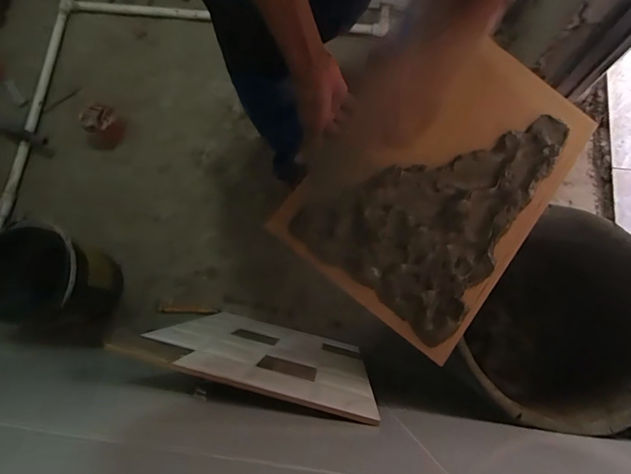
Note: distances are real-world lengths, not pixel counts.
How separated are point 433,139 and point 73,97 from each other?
0.962 meters

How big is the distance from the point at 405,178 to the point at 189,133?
66.6 centimetres

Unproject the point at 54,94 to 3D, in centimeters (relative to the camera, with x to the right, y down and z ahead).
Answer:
(-68.6, -37.5, 105.5)

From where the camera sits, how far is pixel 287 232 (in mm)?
542

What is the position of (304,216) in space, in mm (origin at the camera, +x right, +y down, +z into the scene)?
(-14, -28, 546)

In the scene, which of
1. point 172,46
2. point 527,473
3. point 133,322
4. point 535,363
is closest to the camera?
point 527,473

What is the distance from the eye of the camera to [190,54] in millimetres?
1043

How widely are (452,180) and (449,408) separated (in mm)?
372

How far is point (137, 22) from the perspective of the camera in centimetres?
110.2

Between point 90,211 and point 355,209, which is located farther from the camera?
point 90,211

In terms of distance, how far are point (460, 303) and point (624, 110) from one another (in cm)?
78.4

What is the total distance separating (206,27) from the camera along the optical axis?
1048 mm

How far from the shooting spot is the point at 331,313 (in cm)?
88.3

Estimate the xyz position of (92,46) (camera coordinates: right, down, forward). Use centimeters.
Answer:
(-60.8, -52.0, 109.5)

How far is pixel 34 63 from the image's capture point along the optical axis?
1.077m

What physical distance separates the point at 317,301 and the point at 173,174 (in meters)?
0.474

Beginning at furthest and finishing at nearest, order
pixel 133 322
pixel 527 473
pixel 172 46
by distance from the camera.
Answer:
pixel 172 46 → pixel 133 322 → pixel 527 473

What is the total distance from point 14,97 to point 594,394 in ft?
4.693

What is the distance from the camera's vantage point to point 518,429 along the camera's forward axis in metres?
0.542

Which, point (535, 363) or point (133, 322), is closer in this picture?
point (535, 363)

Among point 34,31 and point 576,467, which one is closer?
point 576,467

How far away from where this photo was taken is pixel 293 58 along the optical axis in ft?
1.470

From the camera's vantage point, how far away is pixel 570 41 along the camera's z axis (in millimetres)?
829
